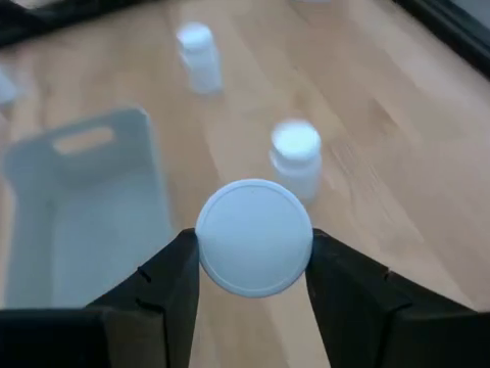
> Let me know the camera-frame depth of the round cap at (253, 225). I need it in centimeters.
9.4 cm.
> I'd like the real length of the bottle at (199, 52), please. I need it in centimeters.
7.9 cm.
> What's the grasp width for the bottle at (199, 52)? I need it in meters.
0.039 m.
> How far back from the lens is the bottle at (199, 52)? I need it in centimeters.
35.1 cm.
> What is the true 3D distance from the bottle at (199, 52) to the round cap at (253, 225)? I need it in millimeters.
300 mm.
